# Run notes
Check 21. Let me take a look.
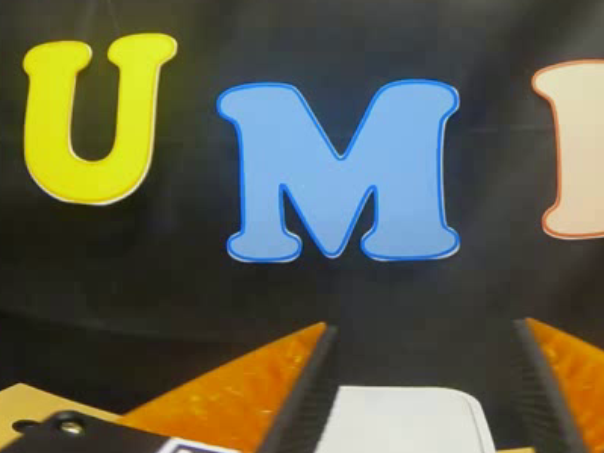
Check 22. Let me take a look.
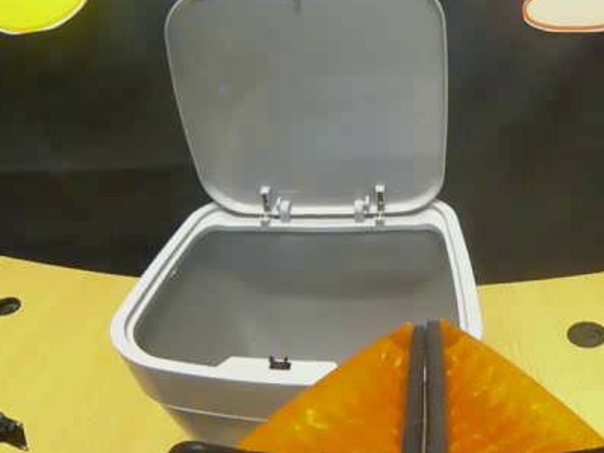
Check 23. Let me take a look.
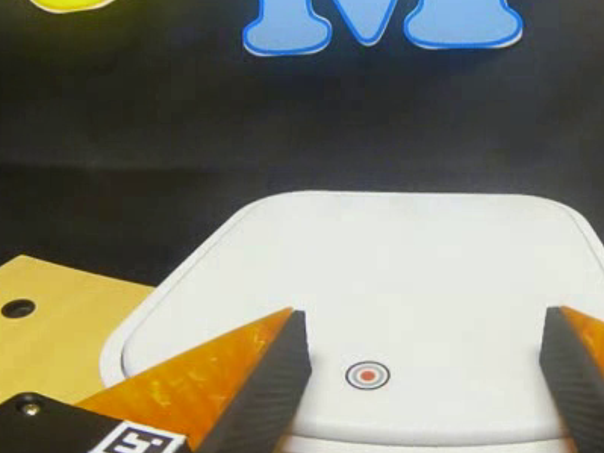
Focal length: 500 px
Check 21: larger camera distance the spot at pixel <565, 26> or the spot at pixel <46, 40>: The spot at pixel <46, 40>.
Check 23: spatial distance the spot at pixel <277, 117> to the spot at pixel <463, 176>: 0.24 m.
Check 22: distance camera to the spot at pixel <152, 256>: 0.79 m.
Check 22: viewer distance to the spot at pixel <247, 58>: 0.32 m.
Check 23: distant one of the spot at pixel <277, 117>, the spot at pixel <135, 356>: The spot at pixel <277, 117>.
